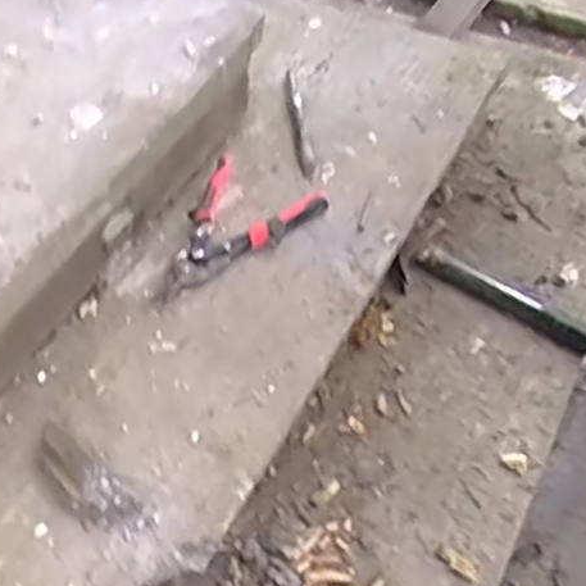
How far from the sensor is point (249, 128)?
109.6 cm

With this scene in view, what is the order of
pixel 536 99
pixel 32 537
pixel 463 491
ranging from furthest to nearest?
pixel 536 99 → pixel 463 491 → pixel 32 537

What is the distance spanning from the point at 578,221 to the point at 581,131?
0.636 feet

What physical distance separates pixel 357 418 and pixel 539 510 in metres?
0.223

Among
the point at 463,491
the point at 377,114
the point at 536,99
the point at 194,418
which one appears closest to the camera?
the point at 194,418

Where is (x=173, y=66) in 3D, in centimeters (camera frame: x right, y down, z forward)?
(-13.7, -26.2, 95.2)

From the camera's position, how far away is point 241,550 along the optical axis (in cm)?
89.0

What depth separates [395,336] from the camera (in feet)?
3.495

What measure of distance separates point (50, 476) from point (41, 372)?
0.386 feet

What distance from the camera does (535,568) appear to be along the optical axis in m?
0.952

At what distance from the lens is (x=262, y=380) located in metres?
0.859

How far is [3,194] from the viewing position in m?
0.825

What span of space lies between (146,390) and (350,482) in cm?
25.3

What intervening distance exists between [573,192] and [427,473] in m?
0.492

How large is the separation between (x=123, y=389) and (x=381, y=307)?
370mm

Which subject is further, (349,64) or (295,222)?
(349,64)

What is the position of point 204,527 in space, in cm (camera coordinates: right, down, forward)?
(-7.9, 20.7, 76.1)

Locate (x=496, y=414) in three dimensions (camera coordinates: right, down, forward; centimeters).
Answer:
(23.0, 13.7, 99.2)

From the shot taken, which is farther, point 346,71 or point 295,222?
point 346,71

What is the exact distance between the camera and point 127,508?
2.501 ft

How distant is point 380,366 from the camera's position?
3.420 feet

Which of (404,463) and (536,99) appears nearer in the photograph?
(404,463)

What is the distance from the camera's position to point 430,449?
3.188ft
